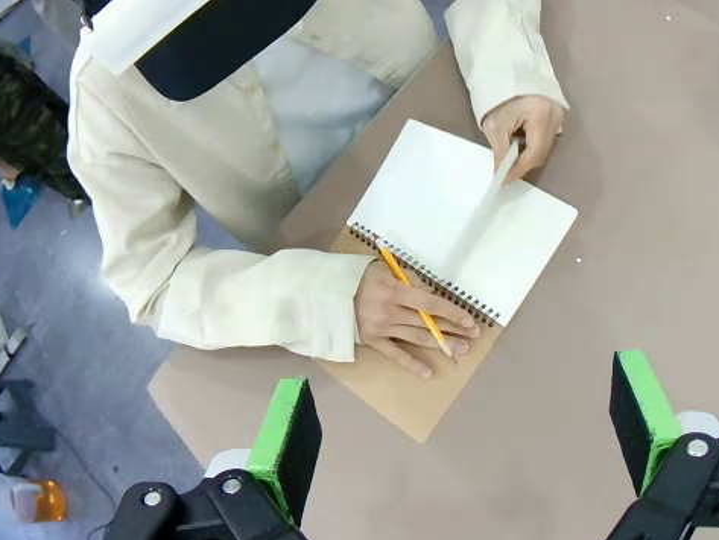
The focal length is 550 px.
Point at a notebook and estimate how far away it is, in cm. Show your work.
Pixel: (459, 222)
Edge pixels: (345, 226), (504, 328)
Size in pixels = √((504 - 345)² + (328 - 226)²) = 189 px
Real size ≈ 20.5 cm
Distance = focal length × real size / size in pixels = 550 × 20.5 / 189 = 59.7 cm
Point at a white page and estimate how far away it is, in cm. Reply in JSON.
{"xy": [503, 166], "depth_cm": 52.8}
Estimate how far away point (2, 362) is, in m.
1.721
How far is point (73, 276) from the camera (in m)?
1.804
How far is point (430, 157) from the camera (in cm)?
60.6
